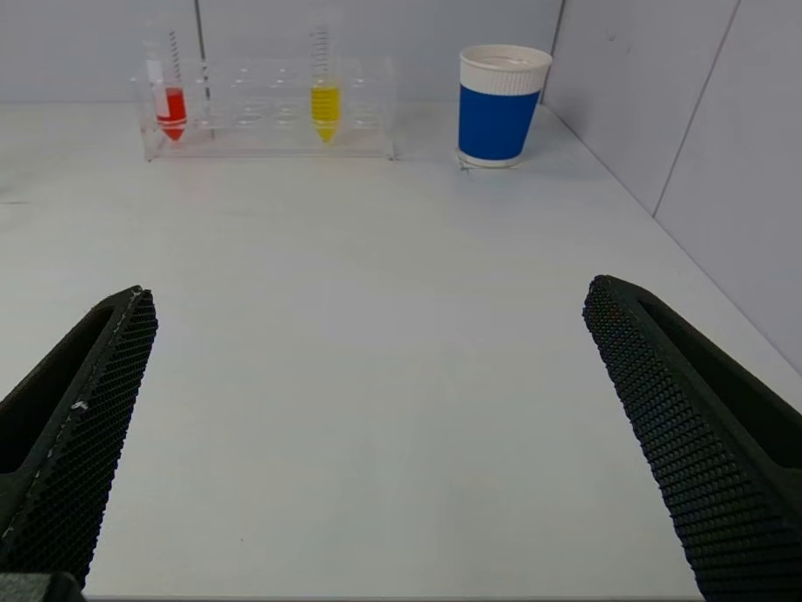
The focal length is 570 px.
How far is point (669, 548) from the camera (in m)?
0.225
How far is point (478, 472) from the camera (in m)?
0.257
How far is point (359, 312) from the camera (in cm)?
35.2
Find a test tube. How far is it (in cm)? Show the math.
Pixel: (165, 68)
Opposite edges: (161, 46), (175, 140)
Apparent span = √((175 - 161)² + (140 - 46)²) = 95 px
Physical span ≈ 8.4 cm
Distance from the camera = focal length × physical span / apparent span = 570 × 8.4 / 95 = 50.4 cm
